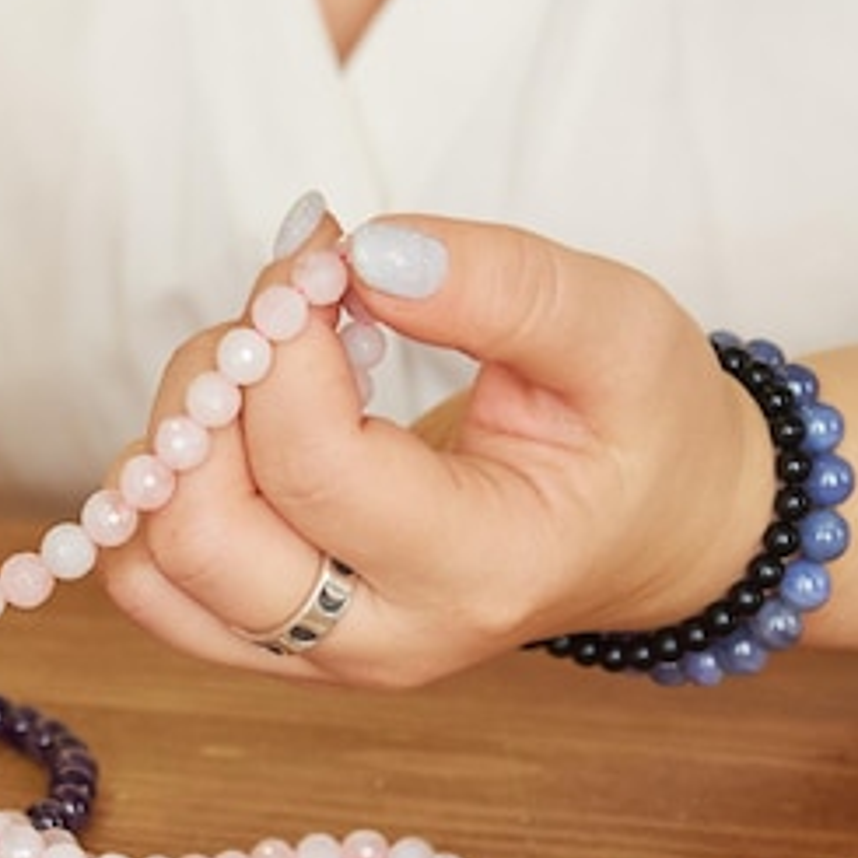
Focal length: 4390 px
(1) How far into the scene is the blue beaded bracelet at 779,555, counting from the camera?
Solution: That's 73.3 cm.
